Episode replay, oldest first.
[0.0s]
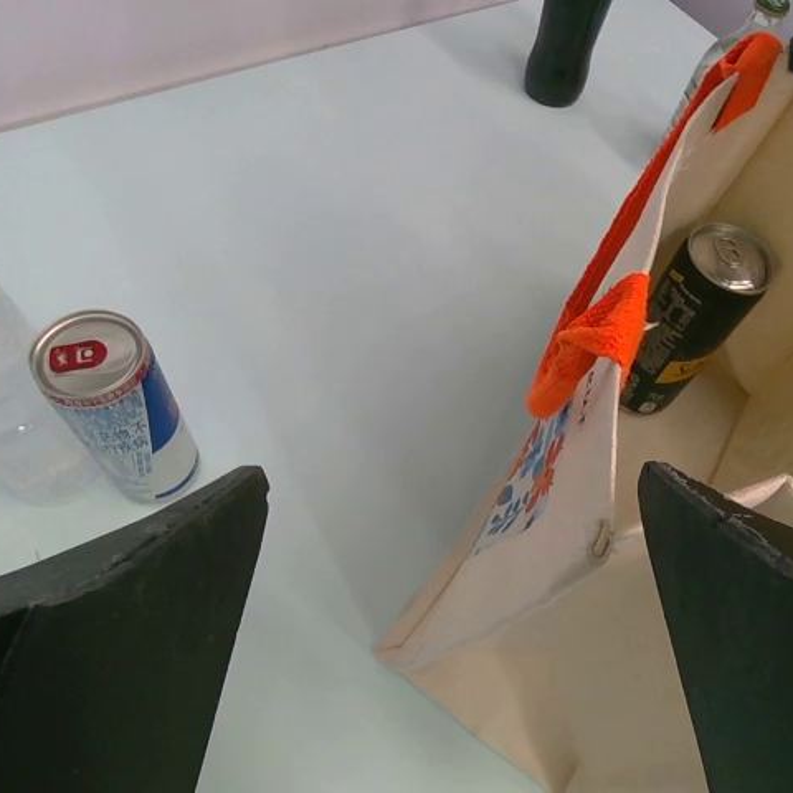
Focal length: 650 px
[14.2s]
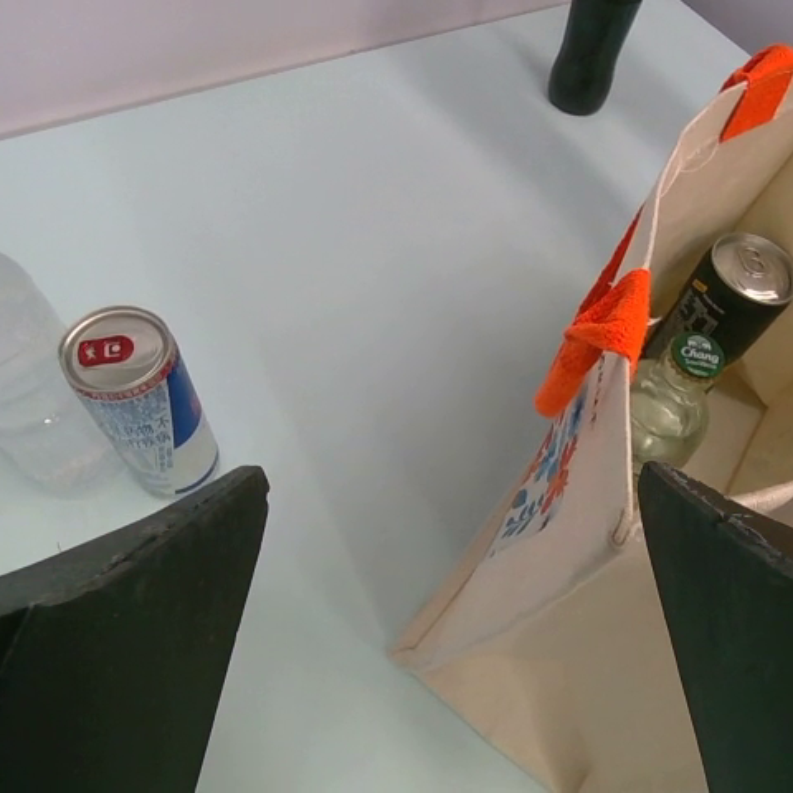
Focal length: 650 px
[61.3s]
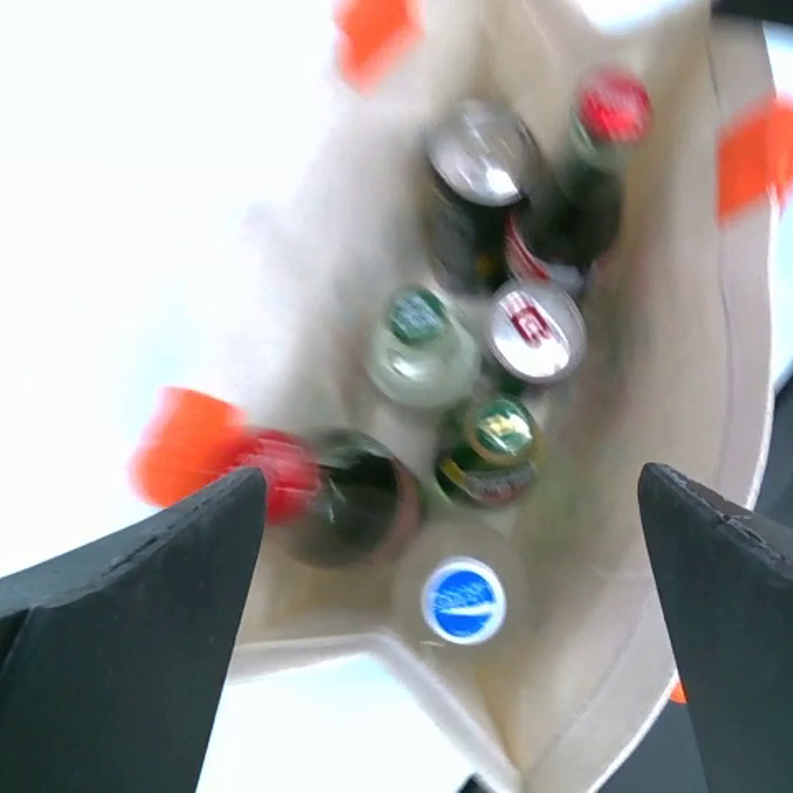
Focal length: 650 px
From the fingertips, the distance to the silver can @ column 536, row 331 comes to 19.9 centimetres.
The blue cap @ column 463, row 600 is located 10.6 centimetres from the end effector's fingertips.
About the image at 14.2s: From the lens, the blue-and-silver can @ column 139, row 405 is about 31.5 centimetres away.
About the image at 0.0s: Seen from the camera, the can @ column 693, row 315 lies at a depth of 39.2 centimetres.
